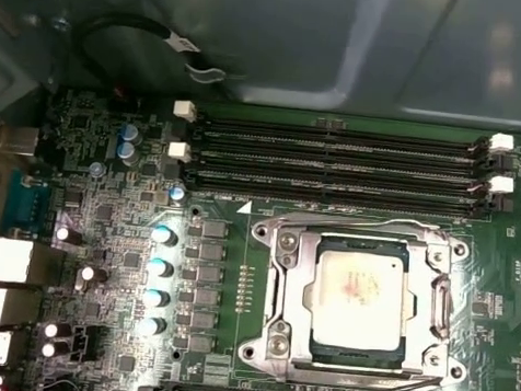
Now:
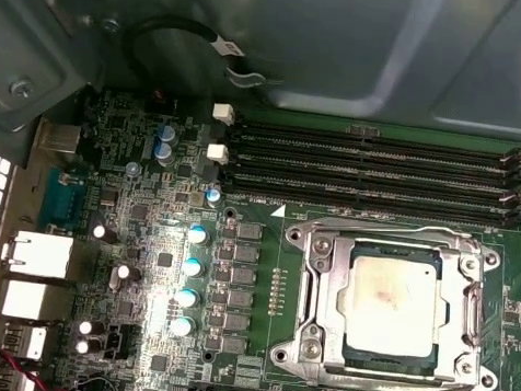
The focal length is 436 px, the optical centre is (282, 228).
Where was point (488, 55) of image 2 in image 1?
[444, 44]
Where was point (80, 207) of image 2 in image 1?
[45, 209]
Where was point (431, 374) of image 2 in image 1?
[399, 366]
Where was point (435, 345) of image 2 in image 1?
[402, 338]
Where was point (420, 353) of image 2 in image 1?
[388, 346]
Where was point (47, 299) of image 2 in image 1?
[9, 304]
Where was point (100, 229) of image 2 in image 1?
[63, 231]
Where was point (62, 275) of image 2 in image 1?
[23, 279]
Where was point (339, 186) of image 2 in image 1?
[306, 181]
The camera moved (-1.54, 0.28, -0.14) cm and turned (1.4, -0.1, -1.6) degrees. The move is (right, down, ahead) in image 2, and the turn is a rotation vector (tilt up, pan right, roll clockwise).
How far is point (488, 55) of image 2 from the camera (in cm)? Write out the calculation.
In image 1: (444, 44)
Lens distortion: small
With the camera's turn undone = (444, 44) rotated by (-1.4, 0.1, 1.6) degrees = (448, 61)
Disparity in x = 448 − 488 = -40 px
Pixels from centre = 448 − 282 = 166 px
Depth = (focal length × move right − pixels from centre × move ahead) / disparity = (436 × (-1.54) − 166 × (-0.14)) / (-40) = (-671.44 − (-23.24)) / (-40) = -648.2 / (-40) = 16.2 cm
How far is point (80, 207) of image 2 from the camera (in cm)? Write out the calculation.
In image 1: (45, 209)
Lens distortion: small
With the camera's turn undone = (45, 209) rotated by (-1.4, 0.1, 1.6) degrees = (47, 213)
Disparity in x = 47 − 80 = -33 px
Pixels from centre = 47 − 282 = -235 px
Depth = (focal length × move right − pixels from centre × move ahead) / disparity = (436 × (-1.54) − (-235) × (-0.14)) / (-33) = (-671.44 − 32.9) / (-33) = -704.34 / (-33) = 21.3 cm
